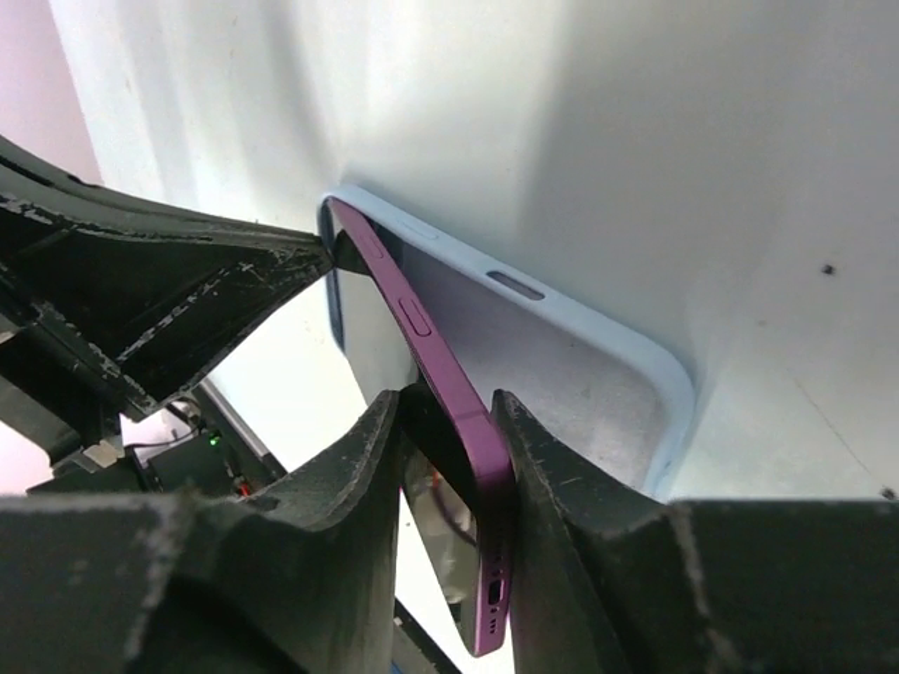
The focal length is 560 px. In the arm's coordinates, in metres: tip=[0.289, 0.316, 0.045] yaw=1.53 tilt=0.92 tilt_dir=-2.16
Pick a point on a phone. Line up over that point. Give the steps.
Phone: at (391, 343)
Going straight down, the gripper lands at: (522, 362)
Gap right in the picture ≈ -0.023 m
Gap up in the picture ≈ 0.008 m
Picture right, in the arm's axes = (cos(yaw), sin(yaw)) = (cos(1.53), sin(1.53)) = (0.041, 0.999)
Picture up, in the arm's axes = (-sin(yaw), cos(yaw)) = (-0.999, 0.041)
Move = gap right × picture right + gap up × picture up = -0.023 × (0.041, 0.999) + 0.008 × (-0.999, 0.041) = (-0.009, -0.023) m
New position = tip + move = (0.289, 0.316) + (-0.009, -0.023) = (0.280, 0.293) m
Length of the move = √((-0.009)² + (-0.023)²) = 0.025 m
Lined up already (within 0.02 m)? 0.025 ≥ 0.02, so no
